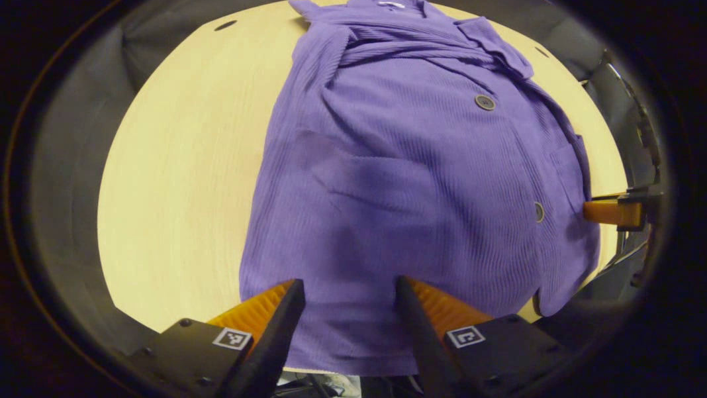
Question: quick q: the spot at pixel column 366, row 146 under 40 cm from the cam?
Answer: yep

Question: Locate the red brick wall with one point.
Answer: red brick wall not found

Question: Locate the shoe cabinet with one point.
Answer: not in this picture

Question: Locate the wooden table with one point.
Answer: column 190, row 172

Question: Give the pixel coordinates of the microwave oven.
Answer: not found

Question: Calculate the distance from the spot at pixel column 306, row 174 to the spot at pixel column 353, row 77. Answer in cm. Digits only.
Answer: 11.5

